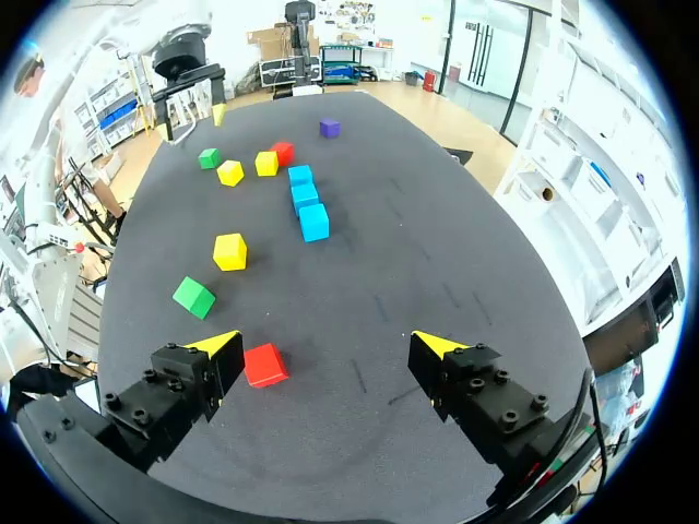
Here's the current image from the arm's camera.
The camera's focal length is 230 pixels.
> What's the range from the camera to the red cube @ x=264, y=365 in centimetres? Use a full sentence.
The distance from the camera to the red cube @ x=264, y=365 is 16.6 cm.
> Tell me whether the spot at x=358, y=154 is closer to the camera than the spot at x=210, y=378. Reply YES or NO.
NO.
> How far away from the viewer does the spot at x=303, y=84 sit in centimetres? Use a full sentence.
Along the camera's viewing axis, the spot at x=303, y=84 is 210.4 cm out.
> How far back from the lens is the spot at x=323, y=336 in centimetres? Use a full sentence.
The depth at the spot at x=323, y=336 is 21.1 cm.
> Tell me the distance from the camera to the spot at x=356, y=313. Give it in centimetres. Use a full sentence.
In camera coordinates, the spot at x=356, y=313 has a depth of 22.6 cm.
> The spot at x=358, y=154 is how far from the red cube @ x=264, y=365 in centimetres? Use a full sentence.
The direct distance between the red cube @ x=264, y=365 and the spot at x=358, y=154 works out to 36.9 cm.
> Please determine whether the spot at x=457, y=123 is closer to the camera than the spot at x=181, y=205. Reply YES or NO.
NO.
